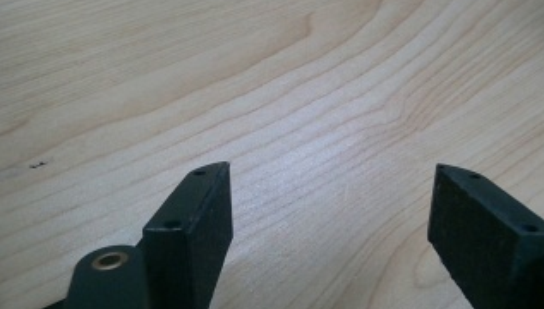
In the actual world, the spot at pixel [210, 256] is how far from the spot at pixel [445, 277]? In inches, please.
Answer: 3.4
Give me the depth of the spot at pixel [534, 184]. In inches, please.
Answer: 5.8
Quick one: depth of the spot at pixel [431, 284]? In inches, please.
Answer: 4.7
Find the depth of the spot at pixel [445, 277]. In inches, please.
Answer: 4.8
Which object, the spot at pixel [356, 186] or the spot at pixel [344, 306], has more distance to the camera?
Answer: spot at pixel [356, 186]
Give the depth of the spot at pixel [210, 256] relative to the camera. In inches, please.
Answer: 3.2
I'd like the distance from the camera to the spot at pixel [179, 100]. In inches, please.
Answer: 6.1
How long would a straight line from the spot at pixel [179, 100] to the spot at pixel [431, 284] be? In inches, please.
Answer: 4.6
